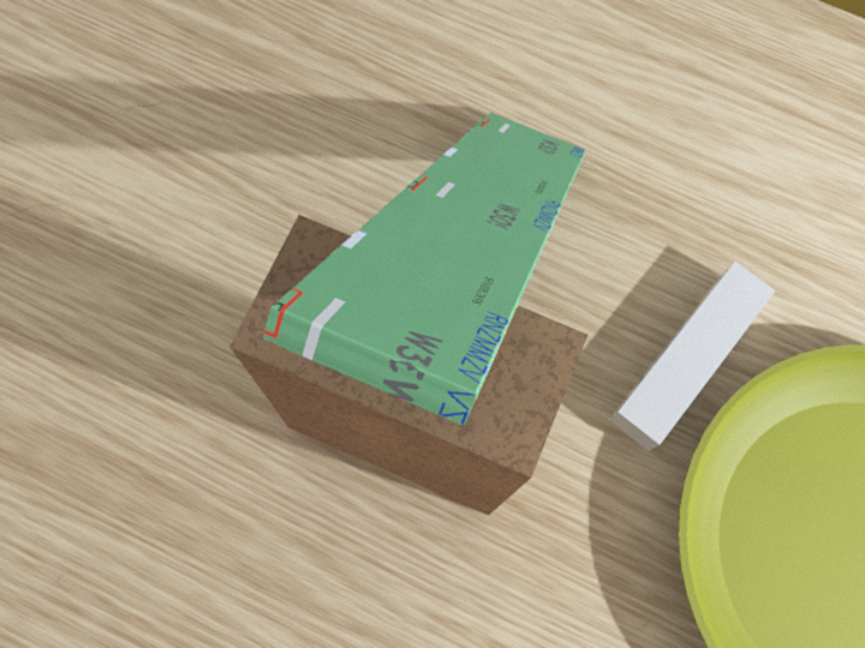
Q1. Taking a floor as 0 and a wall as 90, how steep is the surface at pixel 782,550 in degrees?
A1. 0°.

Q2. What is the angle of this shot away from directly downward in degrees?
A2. 17°.

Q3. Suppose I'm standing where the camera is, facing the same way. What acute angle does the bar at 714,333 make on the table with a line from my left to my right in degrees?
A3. 50°.

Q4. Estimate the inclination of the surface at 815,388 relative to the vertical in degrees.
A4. 61°.

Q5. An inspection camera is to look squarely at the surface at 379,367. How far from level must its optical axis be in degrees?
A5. 47°.

